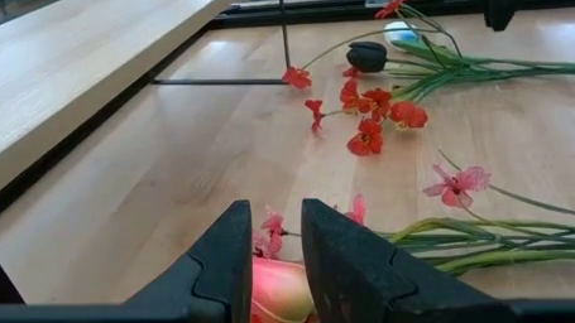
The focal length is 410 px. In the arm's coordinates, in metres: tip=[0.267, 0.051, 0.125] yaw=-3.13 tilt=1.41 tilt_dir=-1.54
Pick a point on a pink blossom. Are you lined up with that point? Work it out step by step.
Pink blossom: pixel (472, 179)
Going straight down, the gripper lands: below the image
Gap right in the image ≈ 0.117 m
Gap up in the image ≈ 0.111 m
Image right, in the arm's axes = (cos(yaw), sin(yaw)) = (cos(-3.13), sin(-3.13)) = (-1.000, -0.012)
Image up, in the arm's axes = (-sin(yaw), cos(yaw)) = (0.012, -1.000)
Move = gap right * image right + gap up * image up = 0.117 * (-1.000, -0.012) + 0.111 * (0.012, -1.000) = (-0.116, -0.112) m
New position = tip + move = (0.267, 0.051) + (-0.116, -0.112) = (0.151, -0.061) m
Length of the move = sqrt((-0.116)^2 + (-0.112)^2) = 0.161 m
Lined up (within 0.02 m)? 0.161 >= 0.02, so no
